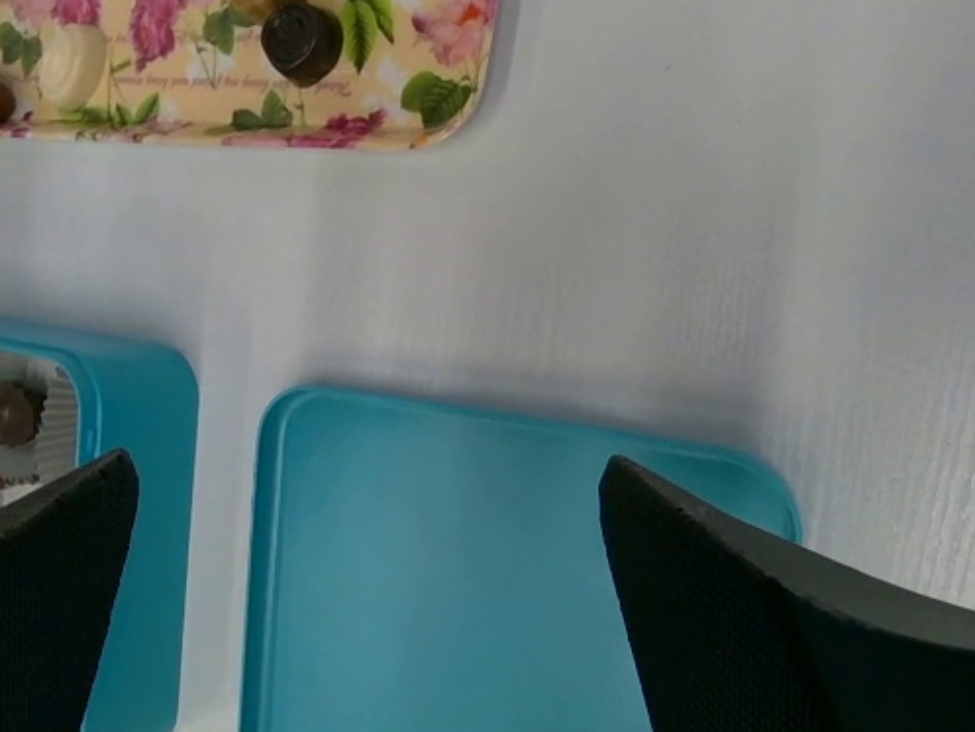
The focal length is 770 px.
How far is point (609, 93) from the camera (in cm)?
23.5
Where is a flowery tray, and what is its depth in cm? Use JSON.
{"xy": [191, 79], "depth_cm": 31.1}
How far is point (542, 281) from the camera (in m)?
0.249
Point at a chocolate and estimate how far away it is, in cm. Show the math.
Location: (301, 34)
Endpoints: (275, 12), (332, 69)
Size in the image = sqrt((332 - 275)^2 + (69 - 12)^2) = 81 px
True size ≈ 2.8 cm
Depth = focal length * true size / size in the image = 770 * 2.8 / 81 = 26.6 cm
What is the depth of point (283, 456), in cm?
30.3
